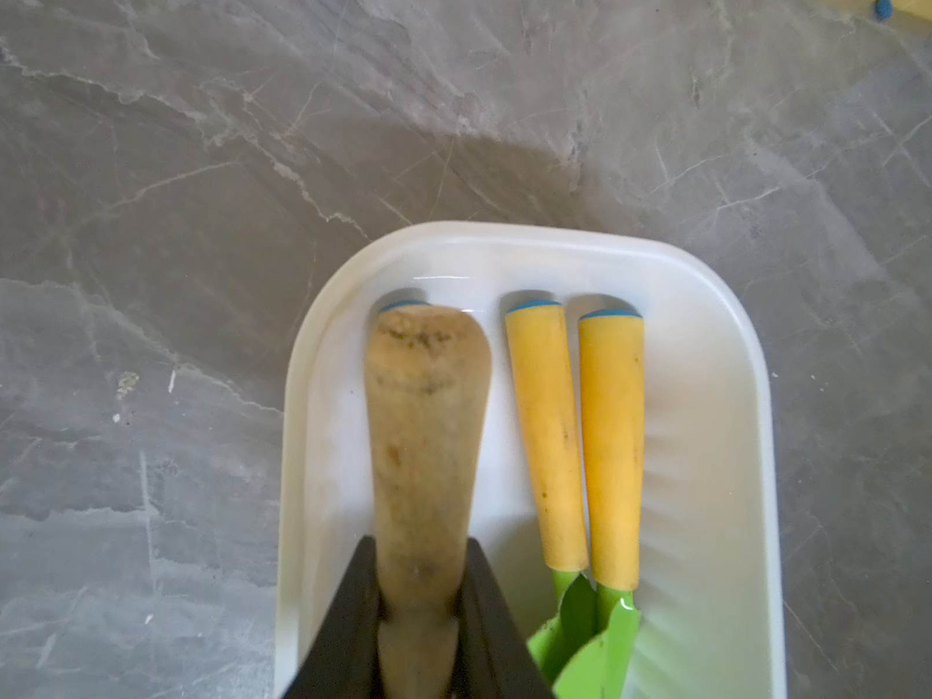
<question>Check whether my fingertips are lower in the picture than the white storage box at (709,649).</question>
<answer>No.</answer>
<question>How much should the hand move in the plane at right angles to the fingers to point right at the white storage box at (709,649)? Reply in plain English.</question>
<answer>11.5 cm to the right and 8.0 cm down to line up with the white storage box.</answer>
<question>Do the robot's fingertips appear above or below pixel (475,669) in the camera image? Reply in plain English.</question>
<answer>In the camera image, the robot's fingertips are above pixel (475,669).</answer>
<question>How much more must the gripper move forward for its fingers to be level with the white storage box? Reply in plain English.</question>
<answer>Estimated 2.1 cm.</answer>
